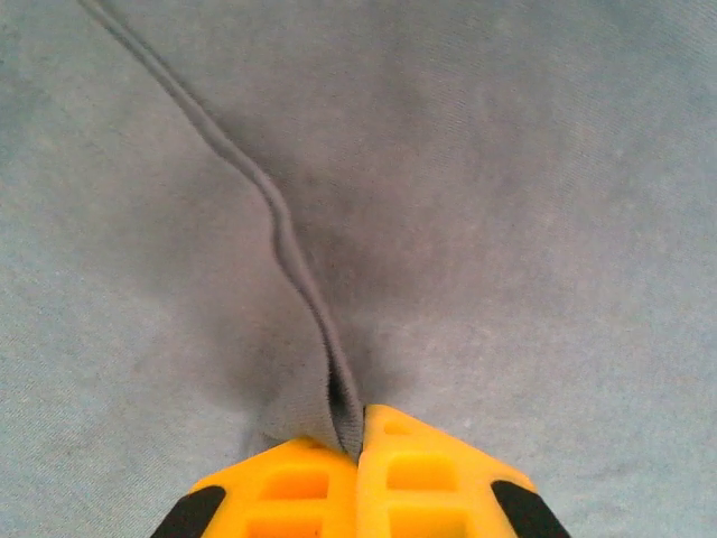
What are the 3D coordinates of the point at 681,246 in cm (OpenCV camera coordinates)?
(8.6, -0.6, 11.4)

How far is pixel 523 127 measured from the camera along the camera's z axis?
0.339ft

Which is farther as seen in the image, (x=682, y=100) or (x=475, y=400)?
(x=475, y=400)

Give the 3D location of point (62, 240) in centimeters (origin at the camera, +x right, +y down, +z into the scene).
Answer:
(-7.1, -0.7, 10.6)

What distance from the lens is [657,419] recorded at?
13.2 centimetres

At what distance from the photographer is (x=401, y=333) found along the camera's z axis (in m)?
0.119

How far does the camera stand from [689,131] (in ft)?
0.345

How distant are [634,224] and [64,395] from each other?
0.158 m

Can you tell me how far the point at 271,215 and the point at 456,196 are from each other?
0.045 m

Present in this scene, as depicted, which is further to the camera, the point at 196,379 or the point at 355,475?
the point at 196,379

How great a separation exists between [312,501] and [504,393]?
83 mm

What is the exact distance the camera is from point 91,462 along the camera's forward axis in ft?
0.411

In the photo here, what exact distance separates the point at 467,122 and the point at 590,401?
0.292 feet

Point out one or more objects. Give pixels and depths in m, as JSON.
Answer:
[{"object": "dark t-shirt", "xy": [538, 202], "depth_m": 0.109}]

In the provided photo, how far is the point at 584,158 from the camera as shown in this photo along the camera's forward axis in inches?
4.18

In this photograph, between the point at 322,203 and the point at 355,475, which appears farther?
the point at 322,203

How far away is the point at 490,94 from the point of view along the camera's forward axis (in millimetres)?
101

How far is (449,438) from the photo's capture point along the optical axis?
0.077m
